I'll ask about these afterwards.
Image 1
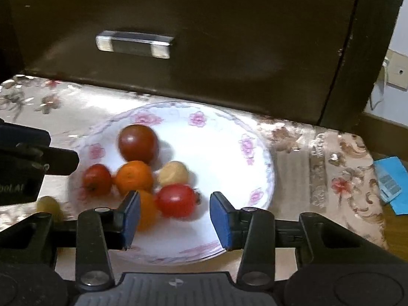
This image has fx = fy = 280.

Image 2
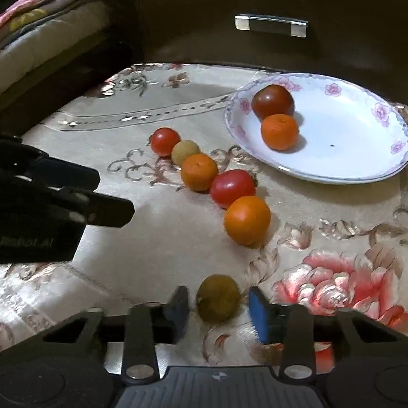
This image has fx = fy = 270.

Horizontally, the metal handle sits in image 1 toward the left.
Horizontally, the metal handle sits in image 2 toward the right.
